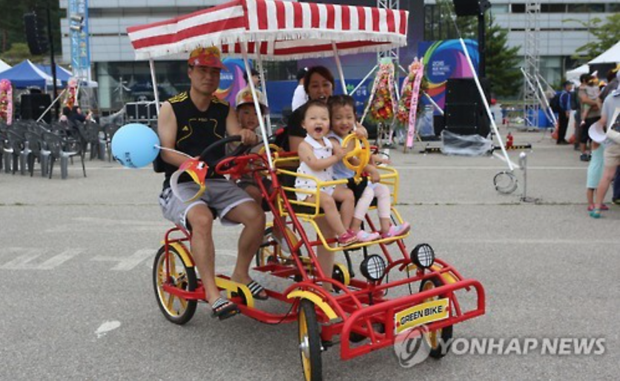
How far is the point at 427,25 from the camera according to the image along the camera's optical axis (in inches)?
1208

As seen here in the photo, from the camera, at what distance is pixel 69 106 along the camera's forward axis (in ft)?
74.7

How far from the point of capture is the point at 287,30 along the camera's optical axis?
4258 mm

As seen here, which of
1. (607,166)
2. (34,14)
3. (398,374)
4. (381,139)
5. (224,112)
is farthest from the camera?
(34,14)

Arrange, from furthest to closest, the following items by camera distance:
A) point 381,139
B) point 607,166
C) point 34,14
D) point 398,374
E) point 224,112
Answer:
point 34,14, point 381,139, point 607,166, point 224,112, point 398,374

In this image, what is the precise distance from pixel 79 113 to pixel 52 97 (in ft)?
30.7

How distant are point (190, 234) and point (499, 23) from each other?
196ft

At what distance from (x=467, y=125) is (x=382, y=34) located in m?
13.5

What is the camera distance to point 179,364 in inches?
169

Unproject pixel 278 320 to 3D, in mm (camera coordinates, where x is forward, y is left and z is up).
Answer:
(4230, 189, -790)

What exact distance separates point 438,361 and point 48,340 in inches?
103

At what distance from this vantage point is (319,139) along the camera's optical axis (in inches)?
170

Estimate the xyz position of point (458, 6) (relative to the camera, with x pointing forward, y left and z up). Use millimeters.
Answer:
(14766, -3135, 3897)

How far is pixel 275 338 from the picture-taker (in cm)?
472

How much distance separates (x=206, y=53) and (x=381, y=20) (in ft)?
3.96

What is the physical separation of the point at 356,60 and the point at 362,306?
64.2ft

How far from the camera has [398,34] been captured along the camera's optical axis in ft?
16.0

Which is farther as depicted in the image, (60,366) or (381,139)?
(381,139)

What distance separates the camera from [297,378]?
4035mm

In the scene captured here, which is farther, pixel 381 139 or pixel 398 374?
pixel 381 139

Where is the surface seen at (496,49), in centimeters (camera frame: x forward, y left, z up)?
(5491, -1466, 1106)

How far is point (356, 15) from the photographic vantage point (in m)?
4.59
